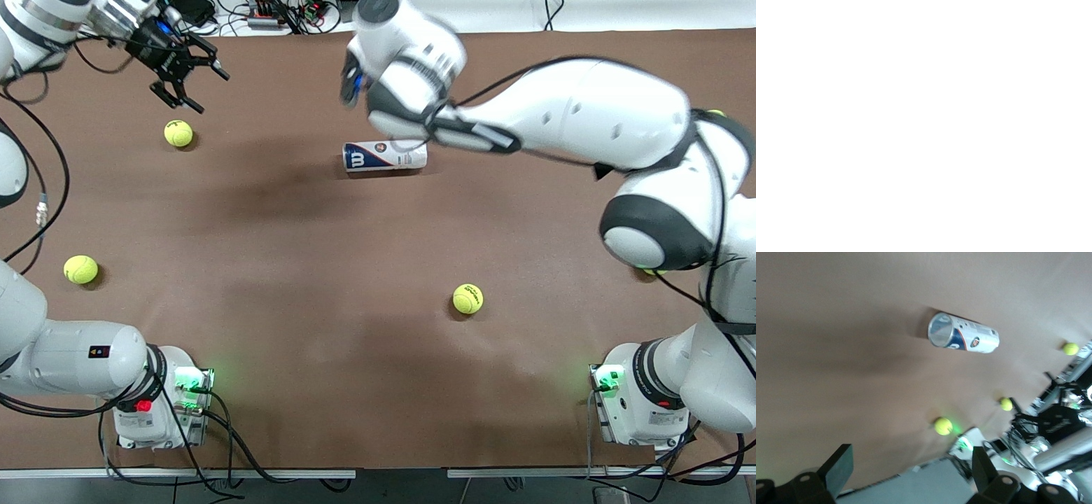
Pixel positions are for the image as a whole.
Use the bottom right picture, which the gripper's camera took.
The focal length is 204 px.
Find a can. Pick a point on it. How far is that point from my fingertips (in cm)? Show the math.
Where the fingertips would meet: at (912, 456), depth ≈ 16.4 cm
Can: at (966, 338), depth ≈ 46.9 cm
Ahead = object depth - fingertip depth = 46.9 - 16.4 = 30.5 cm
Right of the fingertips ≈ 10.4 cm
Down from the fingertips ≈ -15.8 cm
Total distance = √(ahead² + right² + down²) = √(30.5² + 10.4² + (-15.8)²) = 35.9 cm
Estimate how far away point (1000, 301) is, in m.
0.568
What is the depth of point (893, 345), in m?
0.464
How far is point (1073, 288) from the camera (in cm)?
75.5
